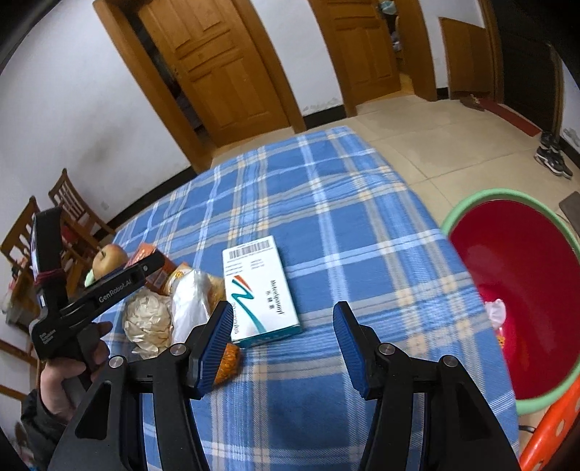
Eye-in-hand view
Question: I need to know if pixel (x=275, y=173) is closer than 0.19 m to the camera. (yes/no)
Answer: no

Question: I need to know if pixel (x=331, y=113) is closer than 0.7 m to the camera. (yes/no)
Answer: no

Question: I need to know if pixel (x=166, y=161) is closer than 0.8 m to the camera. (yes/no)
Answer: no

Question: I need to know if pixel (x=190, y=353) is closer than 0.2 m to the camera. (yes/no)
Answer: yes

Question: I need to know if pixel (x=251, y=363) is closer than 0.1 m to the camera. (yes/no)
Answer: no

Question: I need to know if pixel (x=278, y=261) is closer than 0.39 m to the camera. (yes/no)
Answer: yes

